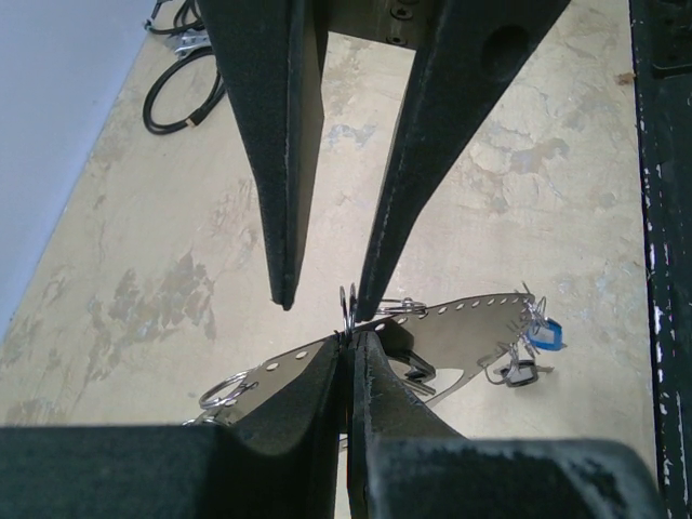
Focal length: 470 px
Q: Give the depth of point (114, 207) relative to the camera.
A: approx. 62.4 centimeters
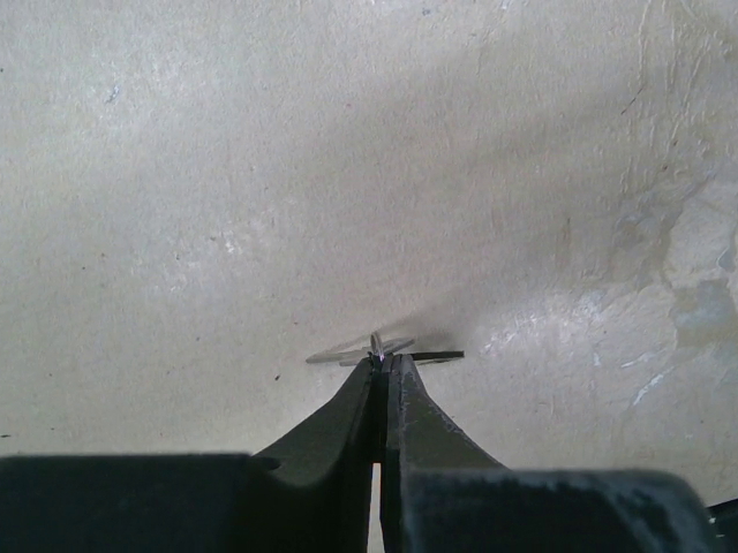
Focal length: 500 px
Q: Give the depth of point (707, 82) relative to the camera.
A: approx. 16.7 centimeters
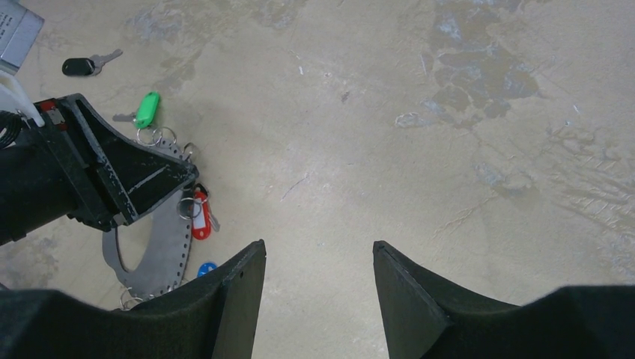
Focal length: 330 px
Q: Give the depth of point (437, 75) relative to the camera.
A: approx. 28.3 centimeters
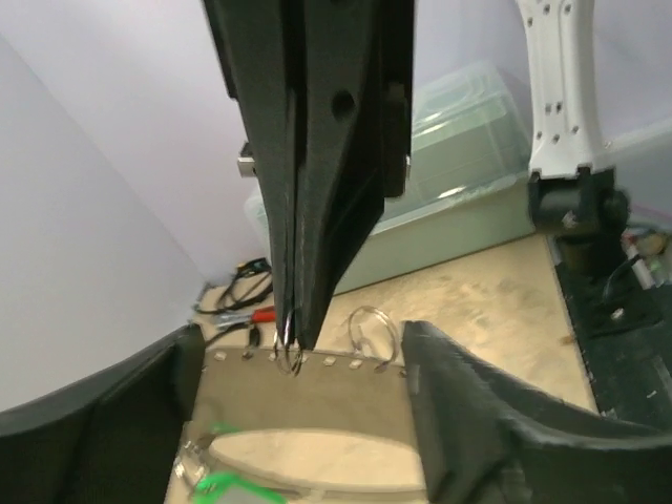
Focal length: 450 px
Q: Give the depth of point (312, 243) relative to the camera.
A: approx. 14.8 centimeters
